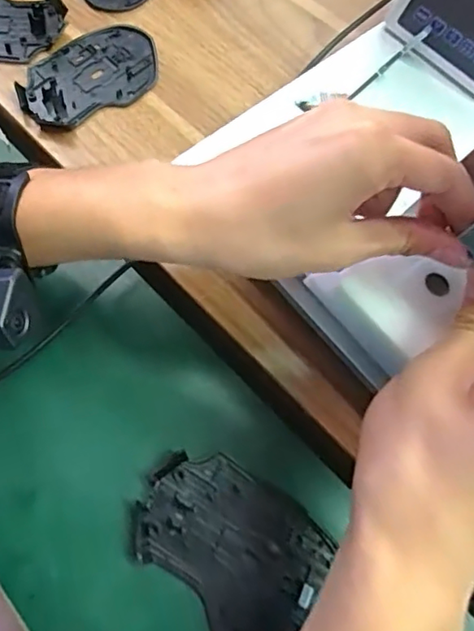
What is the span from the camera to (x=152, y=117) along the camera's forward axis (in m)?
0.373

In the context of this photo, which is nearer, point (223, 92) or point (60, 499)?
point (60, 499)

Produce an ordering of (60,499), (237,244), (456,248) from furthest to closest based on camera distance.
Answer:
(60,499) > (456,248) > (237,244)

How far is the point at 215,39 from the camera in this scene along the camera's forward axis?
1.318ft

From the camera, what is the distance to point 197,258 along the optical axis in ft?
0.812

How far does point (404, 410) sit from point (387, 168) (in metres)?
0.100

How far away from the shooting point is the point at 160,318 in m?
0.383

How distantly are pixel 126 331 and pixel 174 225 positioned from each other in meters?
0.147

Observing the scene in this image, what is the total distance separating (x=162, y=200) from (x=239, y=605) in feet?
0.726

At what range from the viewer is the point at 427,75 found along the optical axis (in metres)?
0.408

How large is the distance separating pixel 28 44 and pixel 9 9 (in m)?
0.042

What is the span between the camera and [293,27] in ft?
1.388

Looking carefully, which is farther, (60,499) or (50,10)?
(50,10)

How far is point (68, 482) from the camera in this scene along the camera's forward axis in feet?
1.113

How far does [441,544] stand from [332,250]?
0.112 meters

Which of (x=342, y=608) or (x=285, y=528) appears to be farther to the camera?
(x=285, y=528)

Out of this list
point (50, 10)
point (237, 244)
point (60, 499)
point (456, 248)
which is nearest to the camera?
point (237, 244)

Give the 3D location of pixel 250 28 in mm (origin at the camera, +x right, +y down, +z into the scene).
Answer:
(14, -232, 409)

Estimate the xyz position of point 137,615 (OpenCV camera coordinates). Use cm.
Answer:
(-5.9, 15.2, 33.6)

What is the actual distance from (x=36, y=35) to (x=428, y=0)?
0.283 metres

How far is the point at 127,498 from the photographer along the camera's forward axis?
13.52 inches

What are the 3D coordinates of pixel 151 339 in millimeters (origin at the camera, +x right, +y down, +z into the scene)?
(-59, 13, 376)

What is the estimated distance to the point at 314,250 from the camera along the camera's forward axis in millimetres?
250
